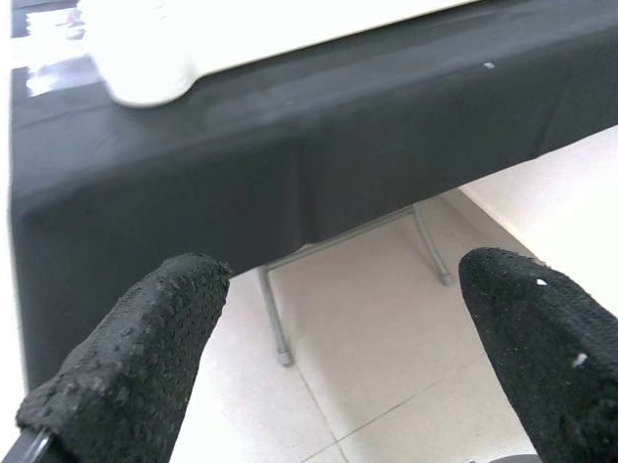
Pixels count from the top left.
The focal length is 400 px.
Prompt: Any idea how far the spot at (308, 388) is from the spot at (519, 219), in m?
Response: I get 0.670 m.

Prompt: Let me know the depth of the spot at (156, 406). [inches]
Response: Around 2.5 in.

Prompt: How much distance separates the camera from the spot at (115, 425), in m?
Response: Maybe 0.057 m.

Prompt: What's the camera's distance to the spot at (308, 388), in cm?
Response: Roughly 88.1 cm from the viewpoint.

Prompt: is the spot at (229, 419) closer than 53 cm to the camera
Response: no

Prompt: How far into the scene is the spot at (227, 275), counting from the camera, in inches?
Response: 4.1 in.

